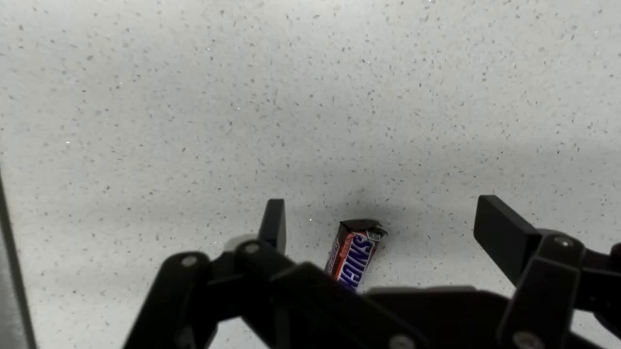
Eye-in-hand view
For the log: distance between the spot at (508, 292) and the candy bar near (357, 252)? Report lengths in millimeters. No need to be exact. Just about 160mm.
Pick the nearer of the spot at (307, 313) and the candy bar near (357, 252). The spot at (307, 313) is closest.
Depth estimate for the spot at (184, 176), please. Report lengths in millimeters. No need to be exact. It's about 268mm away.
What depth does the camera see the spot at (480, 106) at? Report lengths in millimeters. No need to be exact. 271mm.
